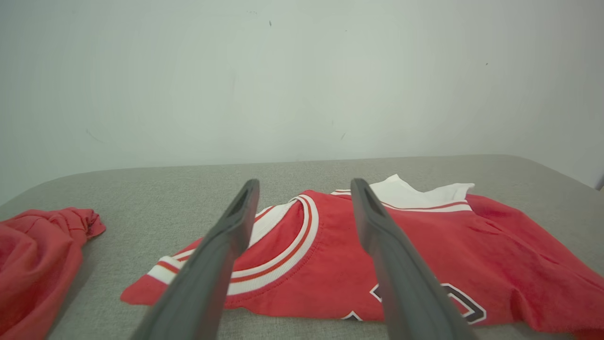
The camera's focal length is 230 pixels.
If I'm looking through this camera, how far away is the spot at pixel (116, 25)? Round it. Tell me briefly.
About 42 cm.
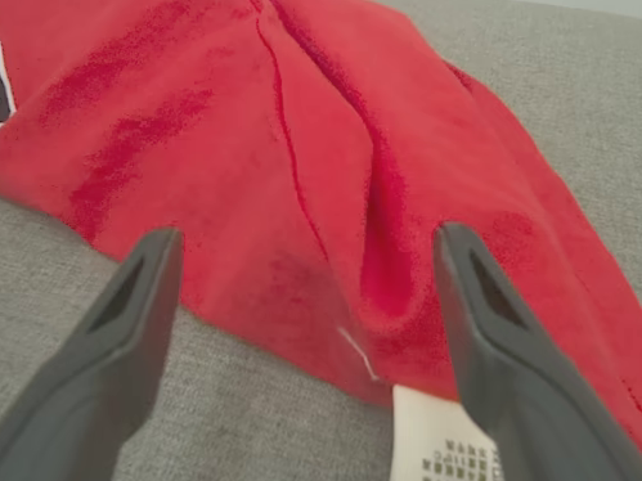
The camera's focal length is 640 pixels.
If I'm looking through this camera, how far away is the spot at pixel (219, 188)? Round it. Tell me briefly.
About 18 cm.
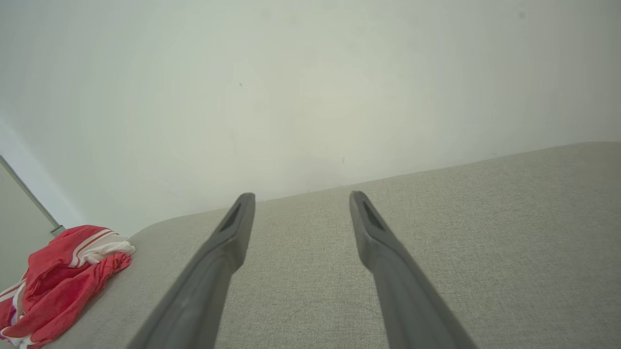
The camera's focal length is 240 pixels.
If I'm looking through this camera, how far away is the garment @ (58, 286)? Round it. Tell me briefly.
About 36 cm.
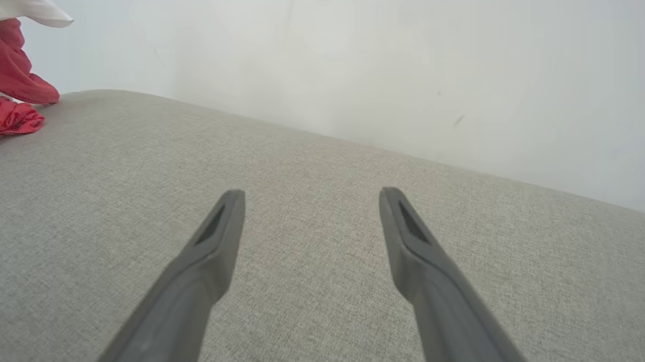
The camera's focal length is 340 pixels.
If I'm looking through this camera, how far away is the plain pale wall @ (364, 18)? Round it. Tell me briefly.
About 47 cm.
